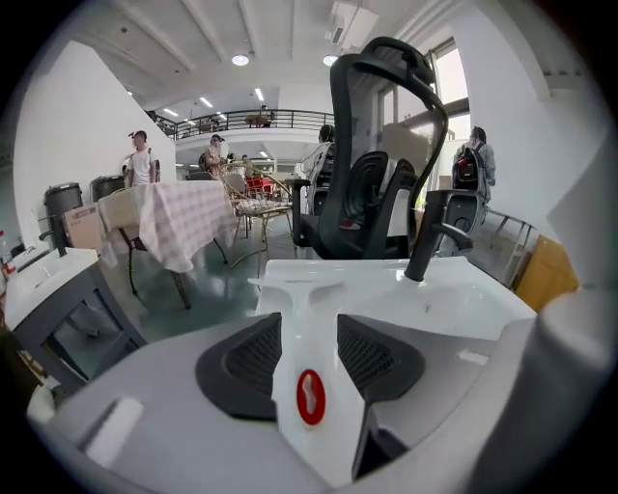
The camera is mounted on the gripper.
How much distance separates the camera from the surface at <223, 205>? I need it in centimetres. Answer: 96.5 cm.
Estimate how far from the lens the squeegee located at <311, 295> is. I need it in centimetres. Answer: 22.2 cm.
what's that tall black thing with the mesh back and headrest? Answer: an office chair
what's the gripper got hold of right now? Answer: it's holding a white t-shaped tool with a red oval on its handle.
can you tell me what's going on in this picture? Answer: a gripper is working over a white basin in a big bright indoor space, with an office chair, a cloth-covered table and a few people in the background.
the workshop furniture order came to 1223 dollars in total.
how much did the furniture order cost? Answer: 1223 dollars
